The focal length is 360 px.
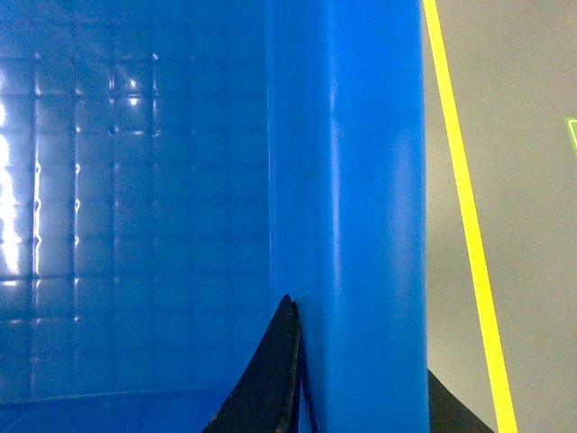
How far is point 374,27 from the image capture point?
0.201 feet

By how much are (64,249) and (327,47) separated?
0.207 m

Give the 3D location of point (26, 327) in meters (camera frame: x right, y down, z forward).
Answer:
(-0.152, 0.059, 0.205)

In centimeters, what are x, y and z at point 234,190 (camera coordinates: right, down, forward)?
(-3.6, -2.0, 21.8)

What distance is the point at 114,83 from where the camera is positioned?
0.216 metres

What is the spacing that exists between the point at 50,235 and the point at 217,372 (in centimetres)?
12.5

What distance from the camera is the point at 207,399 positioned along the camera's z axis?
208 millimetres

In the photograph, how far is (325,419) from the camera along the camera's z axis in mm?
62

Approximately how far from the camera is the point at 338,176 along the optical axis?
6.1 cm

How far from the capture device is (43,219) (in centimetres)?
20.9

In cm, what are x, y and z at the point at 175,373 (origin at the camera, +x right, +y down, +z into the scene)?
(-6.9, 8.8, 21.0)

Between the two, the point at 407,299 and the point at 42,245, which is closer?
the point at 407,299

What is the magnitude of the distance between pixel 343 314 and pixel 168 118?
0.635ft

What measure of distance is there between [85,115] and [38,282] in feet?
0.330

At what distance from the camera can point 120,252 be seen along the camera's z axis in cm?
21.1

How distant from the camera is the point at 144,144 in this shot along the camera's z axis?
0.215 meters

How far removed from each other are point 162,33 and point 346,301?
22.2cm

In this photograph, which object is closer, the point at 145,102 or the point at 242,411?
the point at 242,411

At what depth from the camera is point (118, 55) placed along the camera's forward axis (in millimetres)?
216

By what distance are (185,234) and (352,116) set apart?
0.172m
